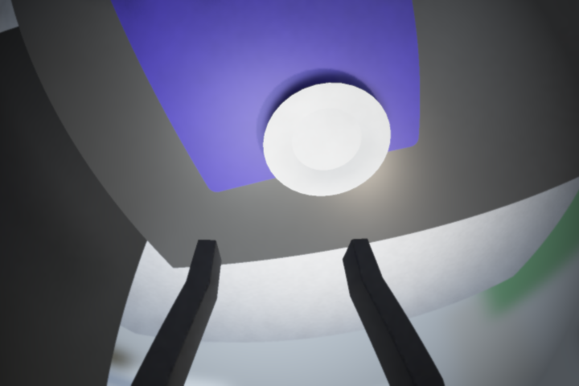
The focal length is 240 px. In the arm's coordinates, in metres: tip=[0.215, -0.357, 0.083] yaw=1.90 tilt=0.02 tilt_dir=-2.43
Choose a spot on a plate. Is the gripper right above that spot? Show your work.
Plate: pixel (326, 139)
Going straight down, the gripper lands at: (275, 110)
Error right in the image ≈ 0.067 m
Error up in the image ≈ -0.042 m
Image right, in the arm's axes = (cos(yaw), sin(yaw)) = (cos(1.90), sin(1.90)) = (-0.323, 0.946)
Image up, in the arm's axes = (-sin(yaw), cos(yaw)) = (-0.946, -0.323)
Move = error right × image right + error up × image up = 0.067 × (-0.323, 0.946) + (-0.042) × (-0.946, -0.323) = (0.018, 0.077) m
Goal = tip + move = (0.215, -0.357) + (0.018, 0.077) = (0.233, -0.280) m
Length of the move = √(0.018² + 0.077²) = 0.079 m
Lined up (within 0.02 m)? 0.079 ≥ 0.02, so no
